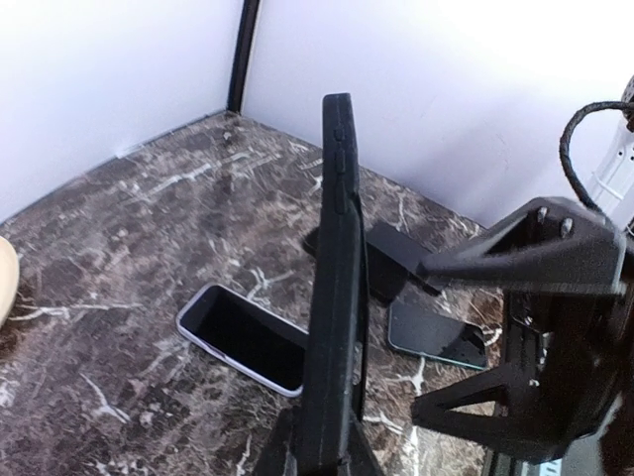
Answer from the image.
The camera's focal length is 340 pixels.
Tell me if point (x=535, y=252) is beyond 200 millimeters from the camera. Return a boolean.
false

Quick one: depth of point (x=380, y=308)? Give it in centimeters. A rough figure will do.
approx. 43 centimeters

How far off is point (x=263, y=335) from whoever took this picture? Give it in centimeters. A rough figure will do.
approx. 35 centimeters

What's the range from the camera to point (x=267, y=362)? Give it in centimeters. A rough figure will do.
approx. 33 centimeters

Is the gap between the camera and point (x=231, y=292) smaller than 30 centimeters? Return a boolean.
false

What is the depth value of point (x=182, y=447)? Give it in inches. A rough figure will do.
approx. 10 inches

